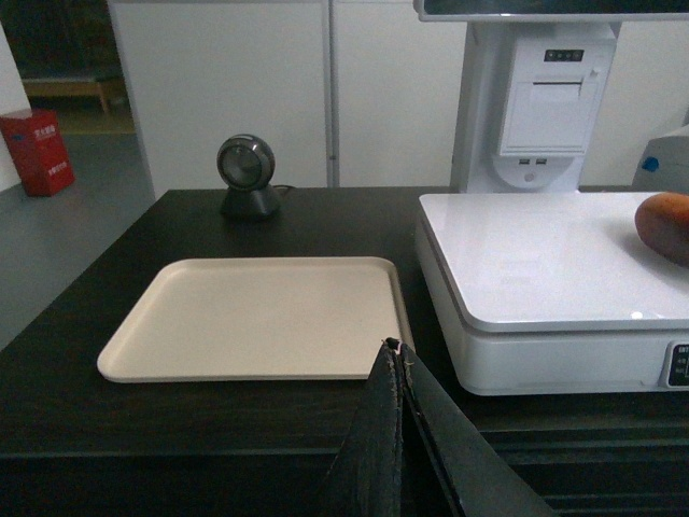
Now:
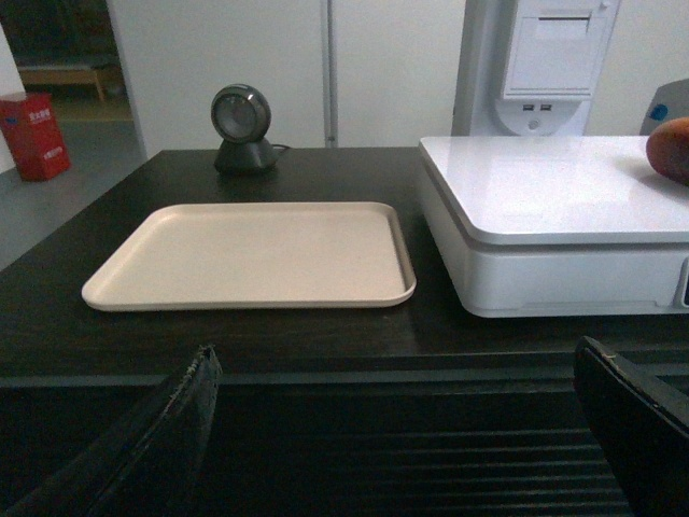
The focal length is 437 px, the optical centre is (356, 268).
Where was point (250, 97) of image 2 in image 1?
[254, 147]
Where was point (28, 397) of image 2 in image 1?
[49, 474]
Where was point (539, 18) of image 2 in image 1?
[534, 83]
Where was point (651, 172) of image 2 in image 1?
[641, 244]
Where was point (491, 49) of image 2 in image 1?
[488, 108]
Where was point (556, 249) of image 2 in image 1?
[547, 335]
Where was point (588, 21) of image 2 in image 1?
[580, 85]
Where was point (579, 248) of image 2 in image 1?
[569, 334]
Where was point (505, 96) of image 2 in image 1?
[502, 153]
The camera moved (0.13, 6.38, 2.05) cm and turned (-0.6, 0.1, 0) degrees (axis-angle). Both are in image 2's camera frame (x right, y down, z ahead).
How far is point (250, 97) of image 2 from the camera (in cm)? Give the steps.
In image 1: (254, 147)
Lens distortion: small
Without the rotation = (254, 147) rotated by (0.6, -0.1, 0) degrees = (253, 142)
Parallax in y = 142 - 97 = 45 px
Pixels from centre = 142 - 268 = -126 px
Depth = (focal length * move down - pixels from centre * move ahead) / parallax = (437 * 6.38 - (-126) * 2.05) / 45 = (2788.06 - (-258.3)) / 45 = 3046.36 / 45 = 67.7 cm
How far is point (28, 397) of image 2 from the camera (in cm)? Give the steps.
In image 1: (49, 474)
Lens distortion: small
Without the rotation = (49, 474) rotated by (0.6, -0.1, 0) degrees = (49, 469)
Parallax in y = 469 - 397 = 72 px
Pixels from centre = 469 - 268 = 201 px
Depth = (focal length * move down - pixels from centre * move ahead) / parallax = (437 * 6.38 - 201 * 2.05) / 72 = (2788.06 - 412.05) / 72 = 2376.01 / 72 = 33.0 cm
